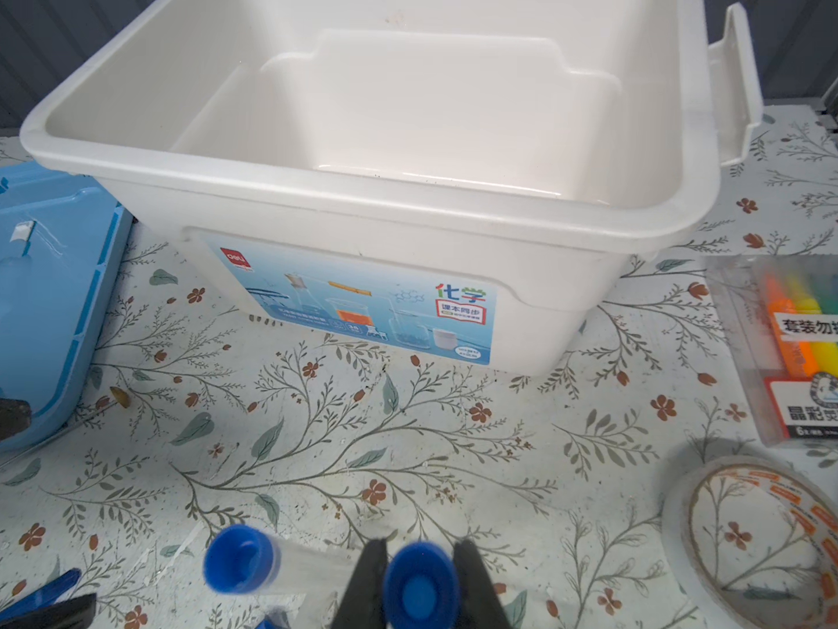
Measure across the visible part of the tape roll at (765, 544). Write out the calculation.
Physical size ~ 8.8 cm
Edges: (735, 622), (810, 482)
Size in the image = sqrt((810 - 735)**2 + (622 - 482)**2) = 159 px
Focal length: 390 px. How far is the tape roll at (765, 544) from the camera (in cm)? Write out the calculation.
Distance from the camera = focal length * physical size / size in the image = 390 * 8.8 / 159 = 21.6 cm
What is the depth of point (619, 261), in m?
0.161
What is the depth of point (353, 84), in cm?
34.5
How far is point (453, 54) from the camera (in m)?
0.306
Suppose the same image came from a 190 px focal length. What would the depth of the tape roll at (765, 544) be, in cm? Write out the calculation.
Distance from the camera = focal length * physical size / size in the image = 190 * 8.8 / 159 = 10.5 cm
